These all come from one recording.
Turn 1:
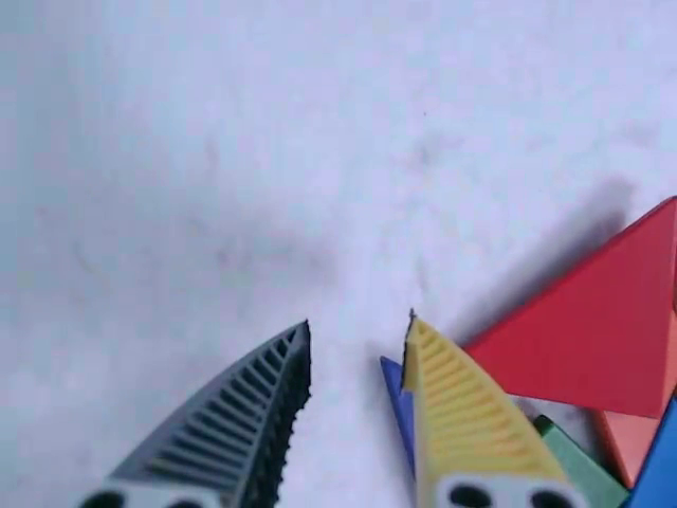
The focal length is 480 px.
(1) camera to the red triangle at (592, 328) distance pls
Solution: About 5.5 inches.
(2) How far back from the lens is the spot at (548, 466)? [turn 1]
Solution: About 3.1 inches.
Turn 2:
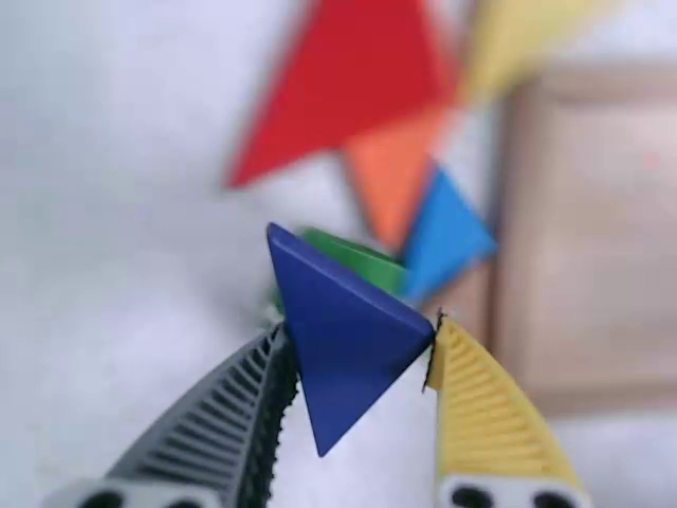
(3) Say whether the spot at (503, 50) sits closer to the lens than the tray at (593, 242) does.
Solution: Yes.
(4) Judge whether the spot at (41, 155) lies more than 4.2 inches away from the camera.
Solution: Yes.
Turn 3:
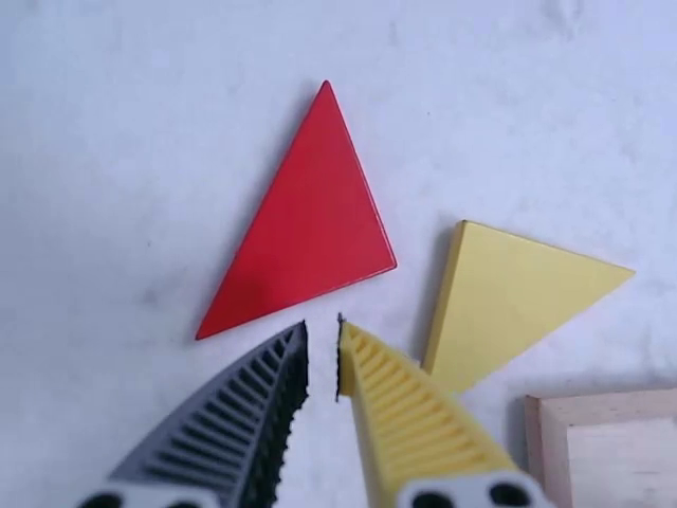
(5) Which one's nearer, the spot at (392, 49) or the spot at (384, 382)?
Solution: The spot at (384, 382).
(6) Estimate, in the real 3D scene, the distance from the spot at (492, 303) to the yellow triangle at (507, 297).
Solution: About 0.2 inches.
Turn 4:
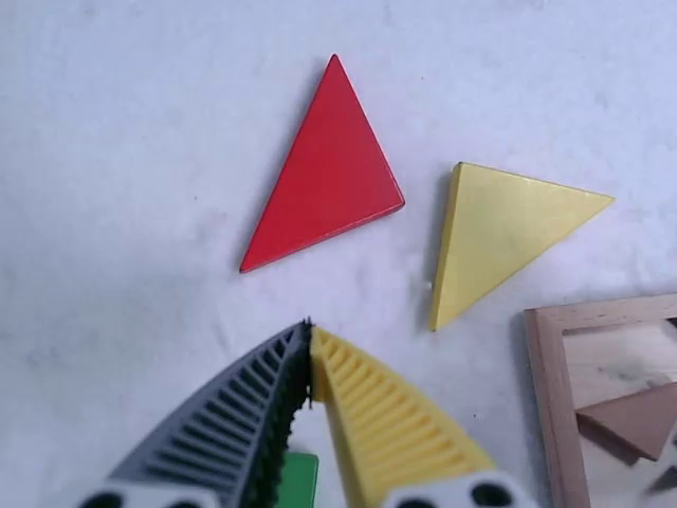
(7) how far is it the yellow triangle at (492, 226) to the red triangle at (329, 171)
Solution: About 2.6 inches.
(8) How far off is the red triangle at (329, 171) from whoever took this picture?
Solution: About 7.0 inches.
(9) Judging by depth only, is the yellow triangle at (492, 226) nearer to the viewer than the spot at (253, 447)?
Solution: No.
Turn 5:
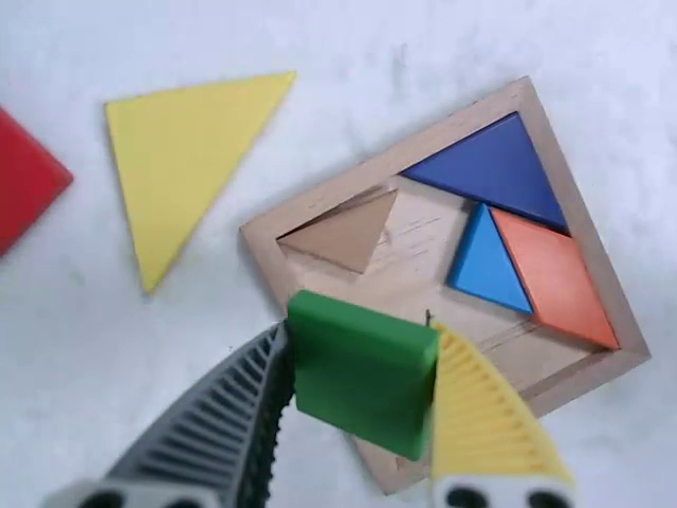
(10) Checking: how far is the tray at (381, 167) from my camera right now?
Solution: About 6.9 inches.
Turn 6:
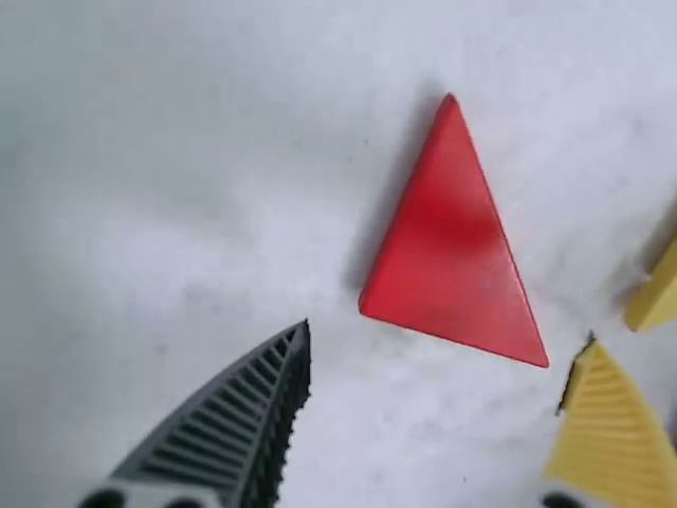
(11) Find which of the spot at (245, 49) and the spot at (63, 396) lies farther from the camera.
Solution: The spot at (63, 396).
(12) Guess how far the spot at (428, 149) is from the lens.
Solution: About 4.9 inches.
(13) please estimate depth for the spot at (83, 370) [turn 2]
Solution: About 6.3 inches.
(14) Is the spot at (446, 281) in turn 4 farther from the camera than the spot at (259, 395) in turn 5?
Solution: Yes.
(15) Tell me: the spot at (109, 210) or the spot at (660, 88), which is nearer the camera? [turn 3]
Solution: The spot at (109, 210).
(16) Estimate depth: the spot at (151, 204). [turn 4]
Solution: About 6.9 inches.
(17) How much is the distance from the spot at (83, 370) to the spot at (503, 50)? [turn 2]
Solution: About 6.5 inches.
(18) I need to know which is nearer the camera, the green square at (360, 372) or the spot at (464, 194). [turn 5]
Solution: The green square at (360, 372).
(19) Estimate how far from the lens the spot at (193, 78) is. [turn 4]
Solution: About 7.3 inches.
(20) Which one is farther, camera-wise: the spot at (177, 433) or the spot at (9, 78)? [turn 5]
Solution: The spot at (9, 78).
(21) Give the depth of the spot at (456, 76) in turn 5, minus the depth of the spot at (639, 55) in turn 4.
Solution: -1.3 inches.
